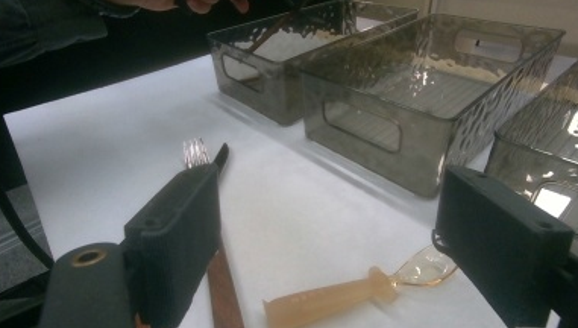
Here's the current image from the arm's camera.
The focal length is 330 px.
What's nearer the camera in this picture, the point at (410, 76) or the spoon at (326, 301)? Answer: the spoon at (326, 301)
Is it the case that the point at (201, 313) is closer to the camera than the point at (521, 243)? True or false? Answer: false
Measure the straight-line distance from the point at (140, 175) to the spoon at (326, 301). Give it in inches. Answer: approx. 9in
